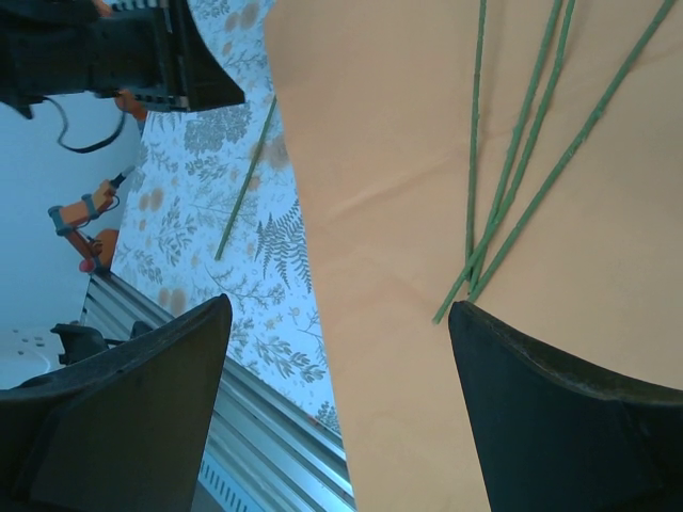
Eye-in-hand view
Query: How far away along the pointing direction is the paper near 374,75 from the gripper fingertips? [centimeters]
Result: 32.3 cm forward.
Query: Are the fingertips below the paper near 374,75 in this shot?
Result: Yes.
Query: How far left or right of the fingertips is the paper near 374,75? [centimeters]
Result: For the paper near 374,75: 3.0 cm right.
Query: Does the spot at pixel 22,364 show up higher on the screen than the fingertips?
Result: No.
